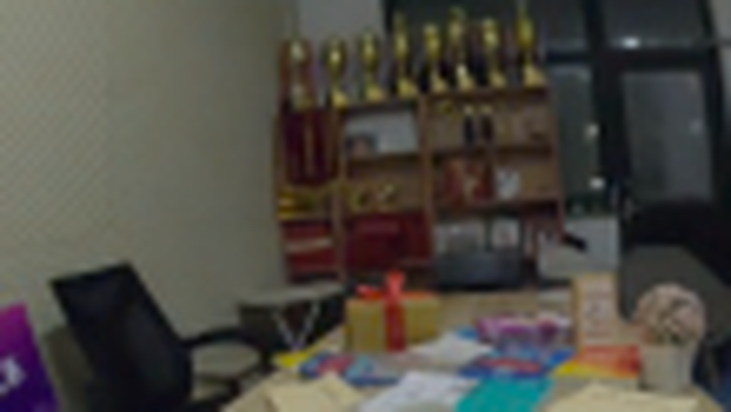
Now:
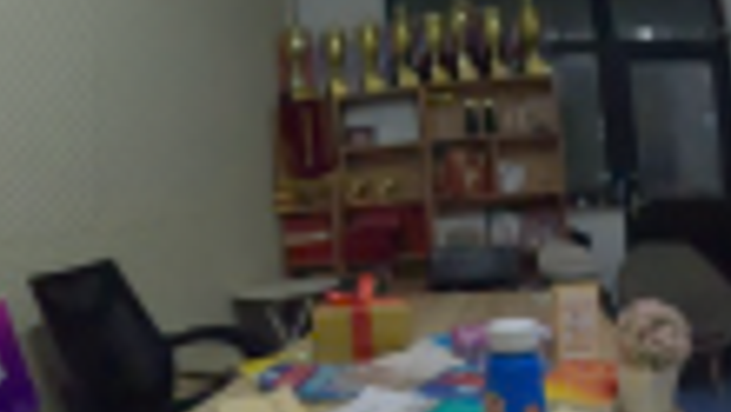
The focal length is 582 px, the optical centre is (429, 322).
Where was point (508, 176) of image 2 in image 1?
[506, 182]
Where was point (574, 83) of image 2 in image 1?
[568, 92]
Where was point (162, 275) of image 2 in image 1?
[172, 281]
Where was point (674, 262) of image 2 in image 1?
[670, 263]
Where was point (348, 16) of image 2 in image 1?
[348, 28]
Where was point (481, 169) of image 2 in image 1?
[480, 176]
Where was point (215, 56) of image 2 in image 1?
[220, 66]
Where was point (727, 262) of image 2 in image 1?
[720, 263]
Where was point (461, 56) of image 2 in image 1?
[460, 66]
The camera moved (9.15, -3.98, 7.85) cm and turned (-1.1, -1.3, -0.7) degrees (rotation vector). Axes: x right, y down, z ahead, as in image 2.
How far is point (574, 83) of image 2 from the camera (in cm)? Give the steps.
Match in image 1: (568, 92)
Lens distortion: too large to triangulate
Depth ≈ 352.1 cm
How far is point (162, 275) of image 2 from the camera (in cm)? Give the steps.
Match in image 1: (172, 281)
Lens distortion: too large to triangulate
Depth ≈ 253.8 cm
